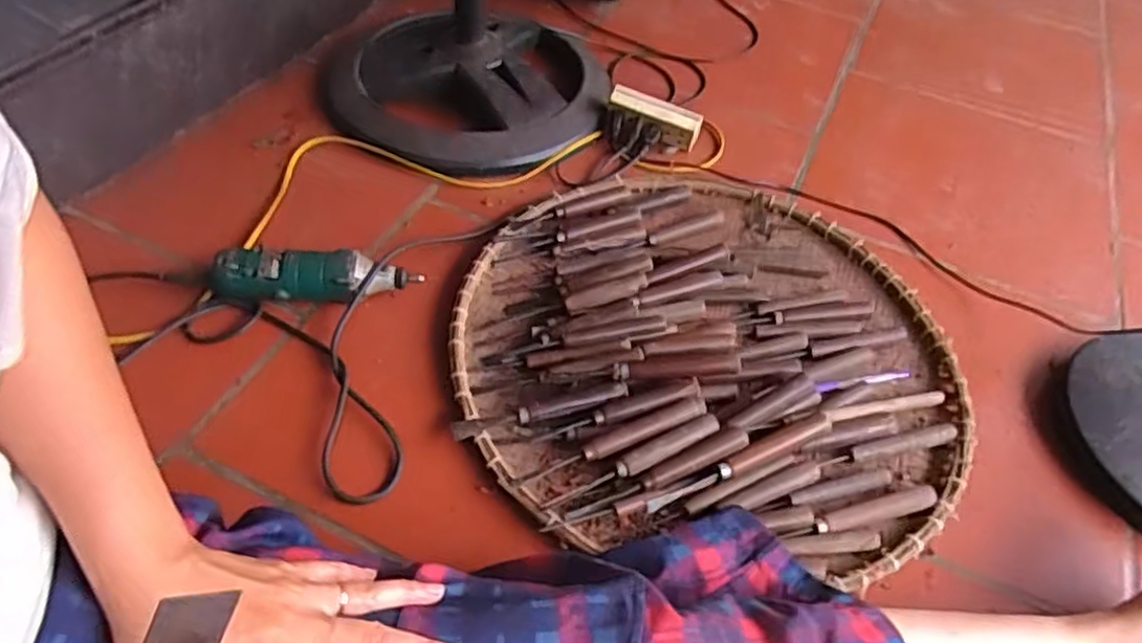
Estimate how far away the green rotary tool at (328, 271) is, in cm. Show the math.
Edges: (207, 274), (423, 276)
Real size parallel to the image plane ≈ 22.5 cm
Size in the image = √((423 - 207)² + (276 - 274)²) = 216 px
Focal length ≈ 740 px
Depth = focal length × real size / size in the image = 740 × 22.5 / 216 = 77.1 cm
